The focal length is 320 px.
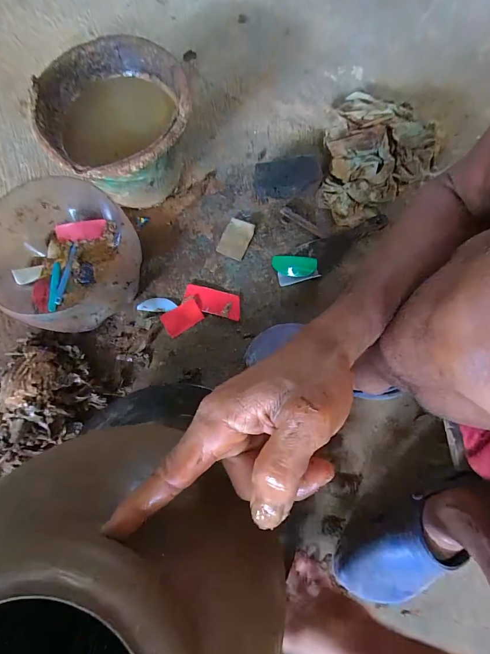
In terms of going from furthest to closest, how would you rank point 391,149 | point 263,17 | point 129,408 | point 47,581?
point 263,17 → point 391,149 → point 129,408 → point 47,581

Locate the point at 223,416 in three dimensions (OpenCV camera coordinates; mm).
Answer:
(-12, 50, 176)

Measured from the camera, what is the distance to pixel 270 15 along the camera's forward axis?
0.82m

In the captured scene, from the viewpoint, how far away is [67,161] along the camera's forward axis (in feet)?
1.66

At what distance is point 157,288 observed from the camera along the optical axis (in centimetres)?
62.0

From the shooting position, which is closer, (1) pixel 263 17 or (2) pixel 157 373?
(2) pixel 157 373

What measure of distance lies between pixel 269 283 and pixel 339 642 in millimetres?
509

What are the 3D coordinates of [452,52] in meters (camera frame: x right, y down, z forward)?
(0.473, -0.623, 0.778)

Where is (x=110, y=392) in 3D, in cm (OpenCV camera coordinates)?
(-23.5, 11.6, 55.2)

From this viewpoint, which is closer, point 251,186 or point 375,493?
point 375,493

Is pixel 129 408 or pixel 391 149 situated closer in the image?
pixel 129 408

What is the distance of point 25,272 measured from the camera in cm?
59.7

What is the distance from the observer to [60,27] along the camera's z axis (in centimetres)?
86.1

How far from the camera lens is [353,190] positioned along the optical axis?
622 millimetres

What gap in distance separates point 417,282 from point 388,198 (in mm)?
466

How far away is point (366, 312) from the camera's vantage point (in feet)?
0.77

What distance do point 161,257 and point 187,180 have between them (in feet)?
0.58

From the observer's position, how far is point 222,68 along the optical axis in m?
0.80

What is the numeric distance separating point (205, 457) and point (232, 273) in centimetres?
48.2

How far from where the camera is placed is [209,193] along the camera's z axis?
0.67 metres

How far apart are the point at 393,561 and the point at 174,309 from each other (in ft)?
1.70

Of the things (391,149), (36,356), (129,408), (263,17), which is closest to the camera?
(129,408)

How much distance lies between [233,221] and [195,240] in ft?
0.27
